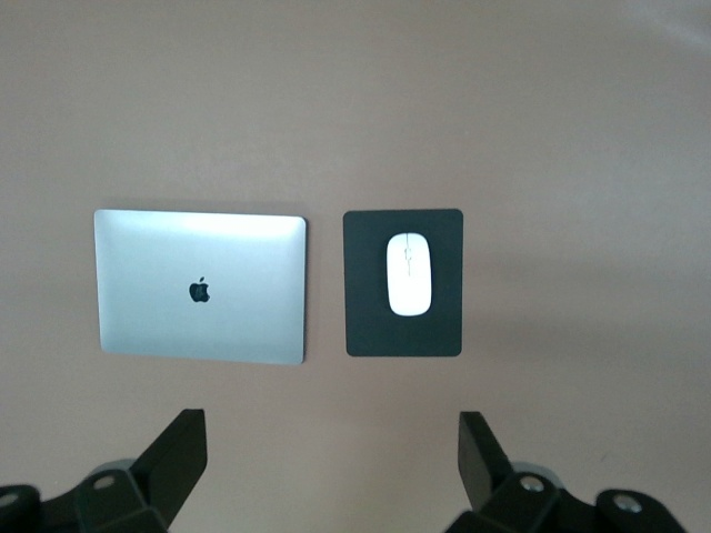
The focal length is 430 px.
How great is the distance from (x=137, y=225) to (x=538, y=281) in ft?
1.870

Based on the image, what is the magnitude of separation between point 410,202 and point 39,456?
0.701m

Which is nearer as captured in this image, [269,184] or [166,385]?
[269,184]

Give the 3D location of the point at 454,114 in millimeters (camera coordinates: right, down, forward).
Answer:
(128, -208, 571)

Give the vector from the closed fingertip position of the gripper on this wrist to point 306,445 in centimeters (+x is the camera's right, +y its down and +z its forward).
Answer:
(-7.0, 20.2, 48.5)

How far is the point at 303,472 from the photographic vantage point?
0.656 meters

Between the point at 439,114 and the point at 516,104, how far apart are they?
0.101 metres

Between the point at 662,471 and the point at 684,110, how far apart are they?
0.507 m

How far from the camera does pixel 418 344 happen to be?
0.618 meters

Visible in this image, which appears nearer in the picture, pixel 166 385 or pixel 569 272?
pixel 569 272

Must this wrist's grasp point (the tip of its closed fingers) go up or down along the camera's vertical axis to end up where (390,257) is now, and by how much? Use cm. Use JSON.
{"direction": "up", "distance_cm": 8.2}

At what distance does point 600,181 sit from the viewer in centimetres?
57.2

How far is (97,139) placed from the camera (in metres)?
0.602

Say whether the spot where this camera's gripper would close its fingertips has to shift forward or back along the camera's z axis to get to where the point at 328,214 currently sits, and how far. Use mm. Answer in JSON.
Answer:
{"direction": "forward", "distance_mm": 435}

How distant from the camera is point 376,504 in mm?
657

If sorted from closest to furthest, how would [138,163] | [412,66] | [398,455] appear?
[412,66]
[138,163]
[398,455]

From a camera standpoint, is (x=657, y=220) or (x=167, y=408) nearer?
(x=657, y=220)

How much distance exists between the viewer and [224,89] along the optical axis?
58.3 centimetres

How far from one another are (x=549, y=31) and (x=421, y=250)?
326 mm

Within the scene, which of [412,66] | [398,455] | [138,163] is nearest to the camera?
[412,66]

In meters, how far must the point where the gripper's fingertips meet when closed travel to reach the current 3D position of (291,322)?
0.458

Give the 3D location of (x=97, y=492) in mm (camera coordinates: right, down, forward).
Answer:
(-61, 52, 100)

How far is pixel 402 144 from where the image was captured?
0.580 meters

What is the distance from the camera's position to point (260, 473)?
660mm

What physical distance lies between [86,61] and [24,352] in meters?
0.441

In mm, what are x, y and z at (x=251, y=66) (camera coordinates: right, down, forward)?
(-145, -277, 577)

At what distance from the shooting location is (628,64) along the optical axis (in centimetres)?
55.1
